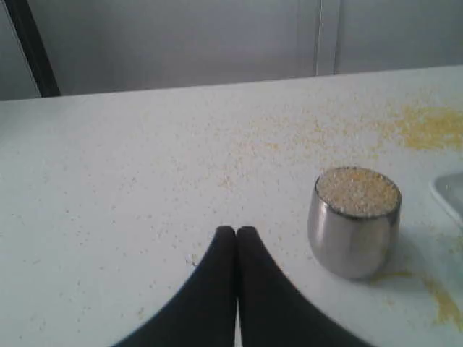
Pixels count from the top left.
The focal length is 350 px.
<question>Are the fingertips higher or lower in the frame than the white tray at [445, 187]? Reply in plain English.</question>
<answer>The fingertips are lower in the frame.</answer>
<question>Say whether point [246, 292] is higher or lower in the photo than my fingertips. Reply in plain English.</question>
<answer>In the photo, point [246, 292] appears lower than the fingertips.</answer>
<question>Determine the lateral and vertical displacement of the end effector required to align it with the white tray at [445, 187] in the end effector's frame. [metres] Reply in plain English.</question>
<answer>Aligning the claw with the white tray at [445, 187] in the gripper's own frame takes 0.233 metres right and 0.096 metres down.</answer>
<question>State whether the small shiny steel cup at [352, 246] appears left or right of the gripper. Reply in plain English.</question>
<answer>The small shiny steel cup at [352, 246] is positioned to the gripper's right.</answer>
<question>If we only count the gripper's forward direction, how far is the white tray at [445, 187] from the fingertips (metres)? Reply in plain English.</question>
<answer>In the pointing direction, the distance still to close between the jaws and the white tray at [445, 187] is 0.255 metres.</answer>
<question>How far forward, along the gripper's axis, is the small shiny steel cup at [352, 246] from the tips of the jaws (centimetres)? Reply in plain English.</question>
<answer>The approach-axis offset between the TCP and the small shiny steel cup at [352, 246] is 14.0 centimetres.</answer>
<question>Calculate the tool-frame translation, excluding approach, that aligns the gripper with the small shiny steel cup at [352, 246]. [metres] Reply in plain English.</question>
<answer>The sideways and vertical offset from the gripper's axis to the small shiny steel cup at [352, 246] is 0.095 metres right and 0.093 metres down.</answer>
